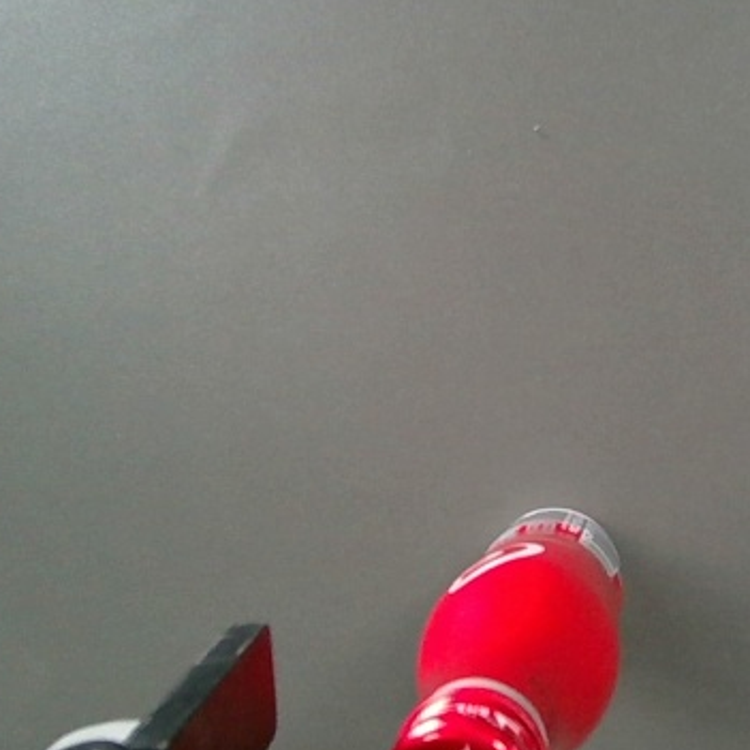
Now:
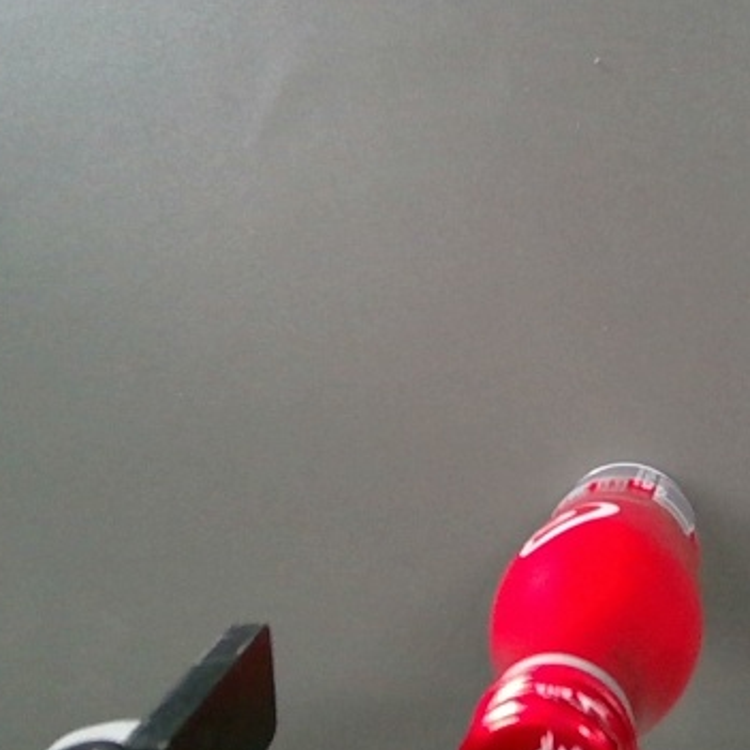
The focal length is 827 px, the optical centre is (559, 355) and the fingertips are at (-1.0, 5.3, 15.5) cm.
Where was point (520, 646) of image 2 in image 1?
[445, 672]
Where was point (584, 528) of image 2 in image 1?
[510, 566]
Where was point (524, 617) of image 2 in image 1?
[450, 646]
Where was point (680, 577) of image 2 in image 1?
[599, 614]
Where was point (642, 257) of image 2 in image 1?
[574, 312]
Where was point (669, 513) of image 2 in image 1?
[593, 555]
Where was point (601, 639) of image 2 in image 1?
[520, 666]
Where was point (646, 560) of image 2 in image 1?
[566, 597]
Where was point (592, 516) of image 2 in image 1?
[518, 555]
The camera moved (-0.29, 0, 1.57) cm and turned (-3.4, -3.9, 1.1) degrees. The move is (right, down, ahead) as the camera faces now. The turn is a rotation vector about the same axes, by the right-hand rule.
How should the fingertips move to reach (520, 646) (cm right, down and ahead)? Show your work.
Same point in image 1: (445, 672)
Lens distortion: small
Corrected for the turn = (445, 672) rotated by (3.4, 3.9, -1.1) degrees = (509, 617)
Parallax in y = 617 - 646 = -29 px
Pixels from centre = 617 - 355 = 262 px
Depth = (focal length * move down - pixels from centre * move ahead) / parallax = (827 * 0 - 262 * 1.57) / (-29) = (0 - 411.34) / (-29) = -411.34 / (-29) = 14.2 cm
Right of the camera = (x - centre x) * depth / focal length = (520 - 559) * 14.2 / 827 = -0.7 cm
Down from the camera = (y - centre y) * depth / focal length = (646 - 355) * 14.2 / 827 = 5.0 cm
From the fingertips = (right, down, depth) - fingertips = (-0.7, 5.0, 14.2) - (-1.0, 5.3, 15.5) = (0.3, -0.3, -1.3) cm
Between the fingers? yes
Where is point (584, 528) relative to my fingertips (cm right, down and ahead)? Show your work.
Same point in image 1: (510, 566)
Lens distortion: small
Corrected for the turn = (510, 566) rotated by (3.4, 3.9, -1.1) degrees = (570, 515)
Parallax in x = 570 - 584 = -14 px
Pixels from centre = 570 - 559 = 11 px
Depth = (focal length * move right - pixels from centre * move ahead) / parallax = (827 * (-0.29) - 11 * 1.57) / (-14) = (-239.83 - 17.27) / (-14) = -257.1 / (-14) = 18.4 cm
Right of the camera = (x - centre x) * depth / focal length = (584 - 559) * 18.4 / 827 = 0.6 cm
Down from the camera = (y - centre y) * depth / focal length = (528 - 355) * 18.4 / 827 = 3.8 cm
From the fingertips = (right, down, depth) - fingertips = (0.6, 3.8, 18.4) - (-1.0, 5.3, 15.5) = (1.6, -1.5, 2.9) cm
Between the fingers? no
